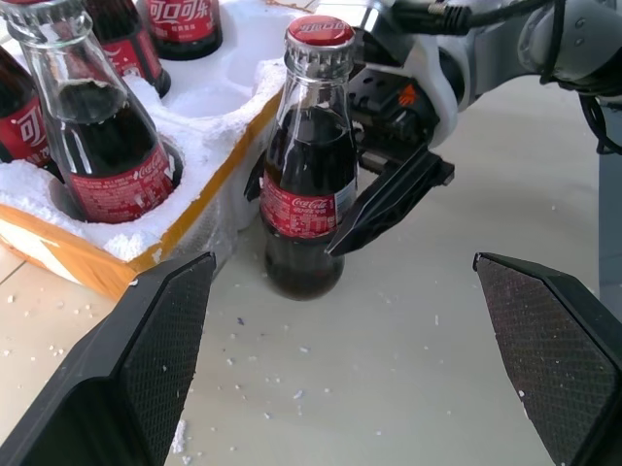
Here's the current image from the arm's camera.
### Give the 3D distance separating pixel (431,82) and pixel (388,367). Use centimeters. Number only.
17.2

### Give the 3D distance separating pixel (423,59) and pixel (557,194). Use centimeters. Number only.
22.9

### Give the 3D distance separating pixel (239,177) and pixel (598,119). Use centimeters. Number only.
26.2

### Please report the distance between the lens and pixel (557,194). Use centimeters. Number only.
34.2

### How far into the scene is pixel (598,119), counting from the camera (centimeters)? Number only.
27.7

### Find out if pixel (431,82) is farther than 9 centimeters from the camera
yes

